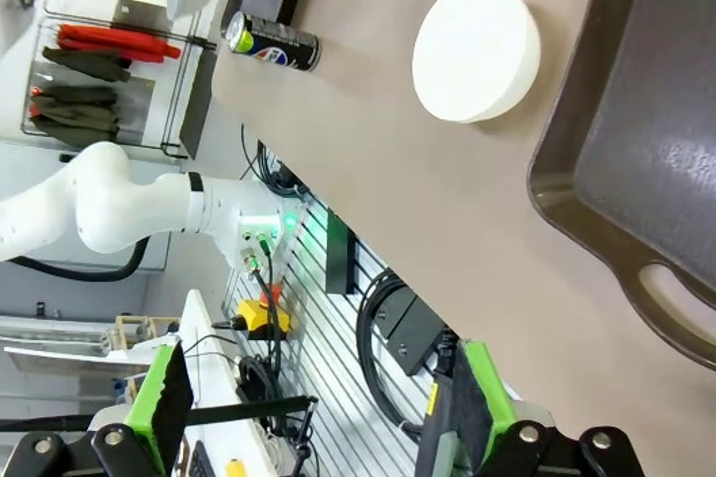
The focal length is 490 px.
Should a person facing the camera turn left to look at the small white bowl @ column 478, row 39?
yes

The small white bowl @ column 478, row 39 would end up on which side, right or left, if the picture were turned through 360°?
right

